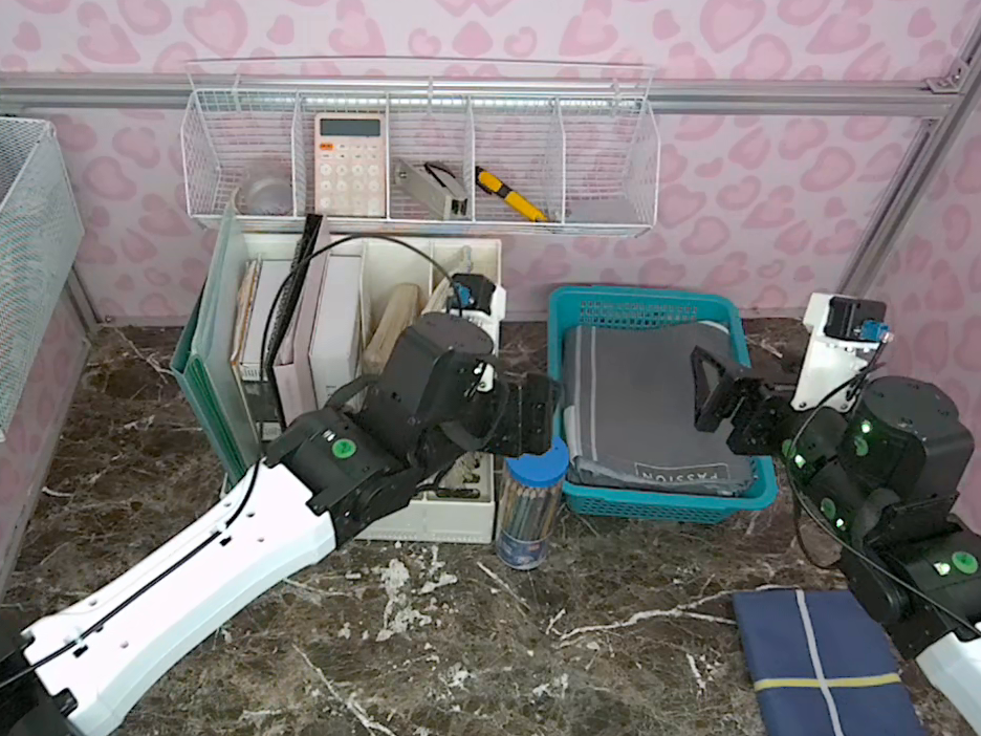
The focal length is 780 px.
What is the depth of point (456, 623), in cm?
91.8
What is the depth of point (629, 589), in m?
0.94
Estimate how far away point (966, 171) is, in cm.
99.5
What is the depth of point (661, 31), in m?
0.94
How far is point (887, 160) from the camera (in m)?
1.06
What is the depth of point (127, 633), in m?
0.43
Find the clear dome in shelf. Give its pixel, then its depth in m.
(271, 196), 0.999 m
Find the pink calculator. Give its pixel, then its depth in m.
(349, 147), 0.964 m
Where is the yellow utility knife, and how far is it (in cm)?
(513, 196), 99.8 cm
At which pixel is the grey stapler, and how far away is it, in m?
(430, 181), 1.011 m
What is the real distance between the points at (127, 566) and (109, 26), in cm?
64.9
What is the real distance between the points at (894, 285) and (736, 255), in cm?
22.7
